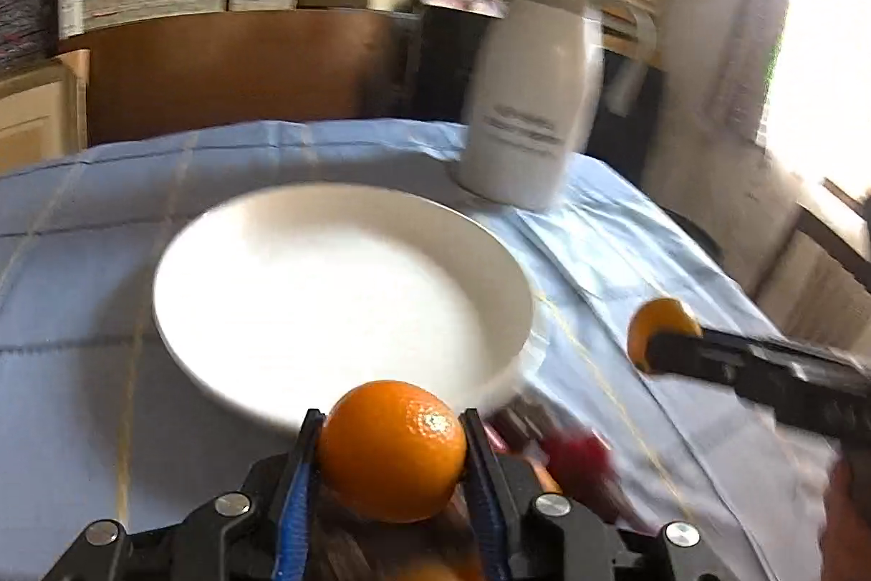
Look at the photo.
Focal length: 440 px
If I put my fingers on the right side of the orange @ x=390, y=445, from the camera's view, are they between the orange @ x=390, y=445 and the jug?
Yes.
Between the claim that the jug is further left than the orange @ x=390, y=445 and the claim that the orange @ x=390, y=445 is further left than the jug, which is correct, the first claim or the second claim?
The second claim.
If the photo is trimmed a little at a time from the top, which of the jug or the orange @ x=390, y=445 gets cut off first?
The jug.
